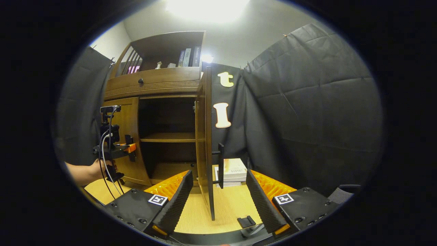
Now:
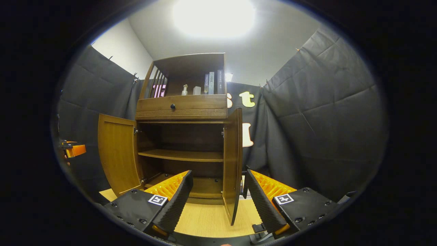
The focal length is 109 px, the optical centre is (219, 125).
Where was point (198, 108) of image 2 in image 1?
[168, 82]
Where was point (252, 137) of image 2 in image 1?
[230, 117]
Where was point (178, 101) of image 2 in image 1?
[147, 76]
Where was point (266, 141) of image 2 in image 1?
[244, 122]
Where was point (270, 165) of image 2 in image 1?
[249, 149]
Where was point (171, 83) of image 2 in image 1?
[146, 62]
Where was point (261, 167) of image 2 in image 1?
[240, 150]
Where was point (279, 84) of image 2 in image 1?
[260, 65]
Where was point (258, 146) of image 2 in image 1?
[236, 127]
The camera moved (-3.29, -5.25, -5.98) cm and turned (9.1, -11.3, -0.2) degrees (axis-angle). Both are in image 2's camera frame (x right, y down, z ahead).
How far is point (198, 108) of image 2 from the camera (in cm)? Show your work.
In image 1: (168, 82)
Lens distortion: too large to triangulate
Depth ≈ 54.6 cm
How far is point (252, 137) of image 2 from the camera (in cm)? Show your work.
In image 1: (230, 117)
Lens distortion: small
Corrected for the turn = (230, 117) rotated by (-9.1, 11.3, 0.2) degrees = (253, 135)
Disparity in y = 135 - 137 = -2 px, too small to triangulate
Depth ≈ 122.4 cm
